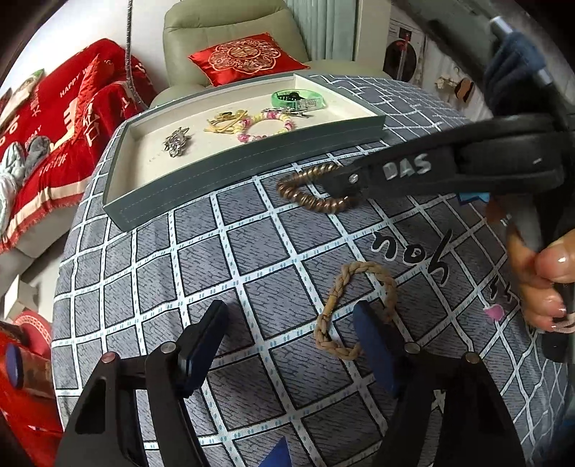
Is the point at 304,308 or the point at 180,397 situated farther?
the point at 304,308

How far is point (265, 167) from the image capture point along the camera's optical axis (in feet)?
0.61

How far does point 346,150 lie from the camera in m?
0.21

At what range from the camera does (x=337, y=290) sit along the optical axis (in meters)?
0.12

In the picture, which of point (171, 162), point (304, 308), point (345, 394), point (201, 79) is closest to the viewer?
point (345, 394)

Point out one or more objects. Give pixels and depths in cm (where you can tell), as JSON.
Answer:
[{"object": "cloth-covered table", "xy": [215, 258], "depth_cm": 14.2}, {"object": "braided tan bracelet", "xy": [345, 309]}, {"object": "tie", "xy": [305, 197]}]

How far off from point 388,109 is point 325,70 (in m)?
0.65

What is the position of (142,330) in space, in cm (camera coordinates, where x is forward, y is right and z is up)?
(11.4, -9.7, -5.6)

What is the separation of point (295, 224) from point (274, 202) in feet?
0.09

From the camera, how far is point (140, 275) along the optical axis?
136mm

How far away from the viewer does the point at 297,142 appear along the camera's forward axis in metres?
0.18

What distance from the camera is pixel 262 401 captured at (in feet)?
0.31

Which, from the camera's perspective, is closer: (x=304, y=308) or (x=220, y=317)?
(x=220, y=317)

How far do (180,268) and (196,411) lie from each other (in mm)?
93

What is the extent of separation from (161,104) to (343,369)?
2.570 feet

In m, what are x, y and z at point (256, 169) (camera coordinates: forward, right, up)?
(0.182, -0.029, 0.066)

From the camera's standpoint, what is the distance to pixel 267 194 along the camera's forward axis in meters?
0.17

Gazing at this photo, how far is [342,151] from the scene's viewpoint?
0.21 meters
